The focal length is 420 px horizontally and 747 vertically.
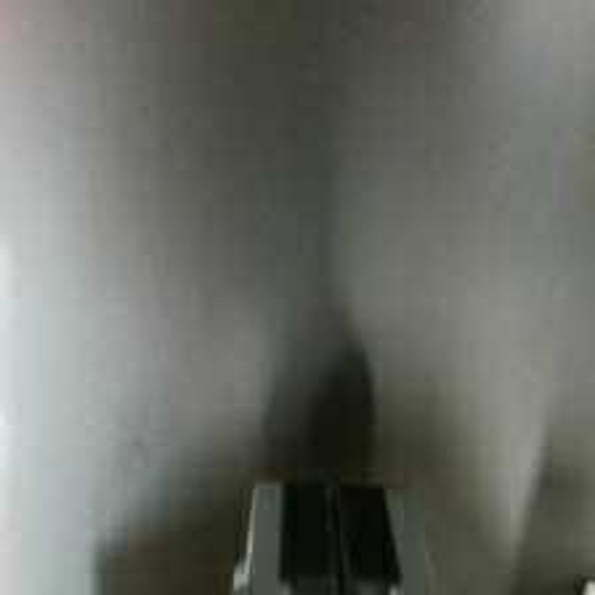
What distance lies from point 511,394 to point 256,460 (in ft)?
0.17

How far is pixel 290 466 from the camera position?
0.292 feet

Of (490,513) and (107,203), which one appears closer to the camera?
(107,203)

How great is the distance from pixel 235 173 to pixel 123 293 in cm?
2.5

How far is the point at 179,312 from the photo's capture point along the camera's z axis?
7.9cm

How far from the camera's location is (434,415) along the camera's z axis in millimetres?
87

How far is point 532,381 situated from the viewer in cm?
8.6

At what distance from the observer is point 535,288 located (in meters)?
0.08

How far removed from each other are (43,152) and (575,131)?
0.296 ft

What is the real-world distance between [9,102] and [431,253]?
7.3cm

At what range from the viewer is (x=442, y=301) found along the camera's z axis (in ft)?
0.26

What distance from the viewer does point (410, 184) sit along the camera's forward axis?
0.243ft

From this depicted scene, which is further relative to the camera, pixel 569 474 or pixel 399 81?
pixel 569 474

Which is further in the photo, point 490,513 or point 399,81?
point 490,513

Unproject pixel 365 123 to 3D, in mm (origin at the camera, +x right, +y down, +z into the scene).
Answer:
(11, -16, 71)

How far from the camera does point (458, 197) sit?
0.07 metres

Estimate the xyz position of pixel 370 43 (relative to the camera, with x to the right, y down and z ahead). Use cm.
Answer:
(1.1, -2.2, 6.7)

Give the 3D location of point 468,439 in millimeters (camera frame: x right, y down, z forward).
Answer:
(35, 17, 89)

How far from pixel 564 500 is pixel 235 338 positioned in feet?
0.25

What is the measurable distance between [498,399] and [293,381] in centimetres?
4.2

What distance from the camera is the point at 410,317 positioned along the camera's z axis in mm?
81
